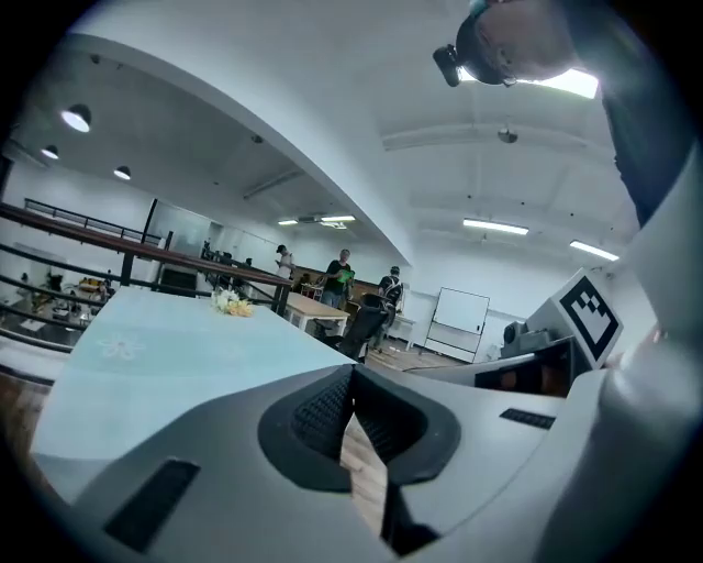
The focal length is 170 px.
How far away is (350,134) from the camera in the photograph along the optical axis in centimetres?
164.9

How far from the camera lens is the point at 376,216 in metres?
2.447

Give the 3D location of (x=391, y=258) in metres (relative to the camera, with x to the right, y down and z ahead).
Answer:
(1.221, -0.708, 4.767)

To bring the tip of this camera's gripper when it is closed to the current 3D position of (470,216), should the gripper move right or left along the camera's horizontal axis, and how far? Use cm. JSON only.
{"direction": "right", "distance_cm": 266.3}

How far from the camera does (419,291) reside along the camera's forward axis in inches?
165.44

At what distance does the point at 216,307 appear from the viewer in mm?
803

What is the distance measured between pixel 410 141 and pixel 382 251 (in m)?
3.235

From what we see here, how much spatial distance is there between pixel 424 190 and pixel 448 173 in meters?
0.688

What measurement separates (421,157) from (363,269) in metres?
3.476

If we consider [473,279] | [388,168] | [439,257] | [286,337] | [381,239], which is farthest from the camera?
[439,257]

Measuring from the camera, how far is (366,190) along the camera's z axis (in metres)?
2.140

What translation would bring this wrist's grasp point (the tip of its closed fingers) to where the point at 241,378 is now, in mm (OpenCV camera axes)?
(-321, 223, 280)

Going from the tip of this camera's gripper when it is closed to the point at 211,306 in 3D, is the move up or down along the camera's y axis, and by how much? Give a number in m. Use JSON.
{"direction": "down", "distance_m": 0.086}

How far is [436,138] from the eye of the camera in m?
1.707

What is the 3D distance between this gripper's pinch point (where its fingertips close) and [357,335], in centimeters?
148.2

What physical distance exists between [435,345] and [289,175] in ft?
18.470

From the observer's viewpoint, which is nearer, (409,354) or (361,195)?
(361,195)

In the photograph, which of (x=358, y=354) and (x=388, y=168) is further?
(x=388, y=168)

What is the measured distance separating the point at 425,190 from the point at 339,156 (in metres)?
2.169

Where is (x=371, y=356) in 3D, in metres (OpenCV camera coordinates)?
(0.383, 1.294, 2.760)

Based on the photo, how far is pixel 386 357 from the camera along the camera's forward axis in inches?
113.67

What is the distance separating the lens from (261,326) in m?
0.841

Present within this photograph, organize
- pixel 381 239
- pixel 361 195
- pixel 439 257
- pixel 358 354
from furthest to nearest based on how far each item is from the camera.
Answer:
pixel 439 257
pixel 381 239
pixel 361 195
pixel 358 354

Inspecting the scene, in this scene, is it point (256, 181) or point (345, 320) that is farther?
point (256, 181)

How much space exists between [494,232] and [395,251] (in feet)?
8.267

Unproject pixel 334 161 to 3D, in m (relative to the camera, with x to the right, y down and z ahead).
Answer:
(-0.168, -1.329, 1.569)

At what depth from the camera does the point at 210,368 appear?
365 millimetres
